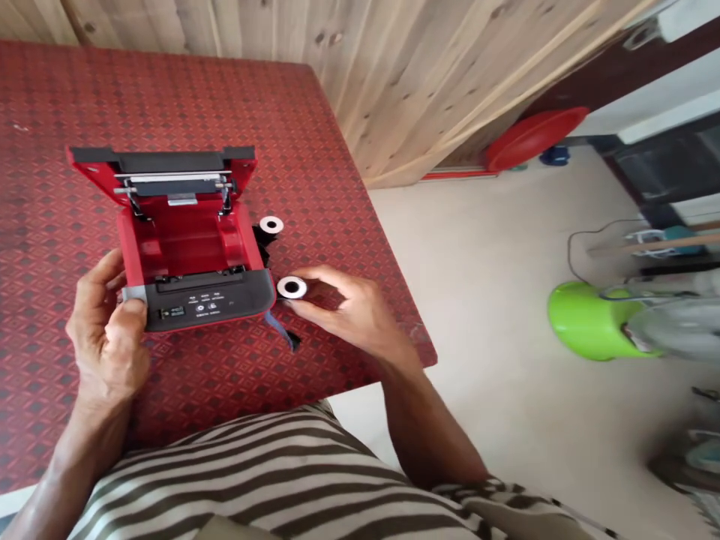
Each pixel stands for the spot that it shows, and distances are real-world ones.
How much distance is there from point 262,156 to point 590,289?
2.387 metres

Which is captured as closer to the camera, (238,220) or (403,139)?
(238,220)

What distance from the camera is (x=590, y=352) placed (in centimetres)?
205.7

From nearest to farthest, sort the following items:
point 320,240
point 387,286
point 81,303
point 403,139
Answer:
point 81,303 < point 320,240 < point 387,286 < point 403,139

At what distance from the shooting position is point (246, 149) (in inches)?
6.09

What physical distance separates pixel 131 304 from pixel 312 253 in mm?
246

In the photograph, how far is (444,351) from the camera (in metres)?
1.756

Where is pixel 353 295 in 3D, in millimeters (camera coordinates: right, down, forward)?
(-8, 32, 249)

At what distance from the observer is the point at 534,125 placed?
1734mm

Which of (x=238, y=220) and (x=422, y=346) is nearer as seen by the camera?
(x=238, y=220)

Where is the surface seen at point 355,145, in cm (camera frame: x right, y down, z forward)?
(-2.0, -60.4, 94.0)

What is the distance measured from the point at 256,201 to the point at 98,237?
214 mm

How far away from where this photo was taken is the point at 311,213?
361 mm

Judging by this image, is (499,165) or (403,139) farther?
(499,165)

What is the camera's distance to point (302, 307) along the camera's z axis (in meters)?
0.245

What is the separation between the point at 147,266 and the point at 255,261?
10.7 centimetres

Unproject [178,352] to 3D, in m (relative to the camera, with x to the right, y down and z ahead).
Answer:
(-0.195, 0.126, 0.221)

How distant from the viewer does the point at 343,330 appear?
9.75 inches

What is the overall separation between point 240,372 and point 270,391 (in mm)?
46

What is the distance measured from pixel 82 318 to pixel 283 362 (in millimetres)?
224

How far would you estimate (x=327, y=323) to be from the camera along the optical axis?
24.6 cm

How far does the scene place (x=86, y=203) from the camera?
0.628 ft

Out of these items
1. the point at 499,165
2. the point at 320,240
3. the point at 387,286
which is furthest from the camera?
the point at 499,165
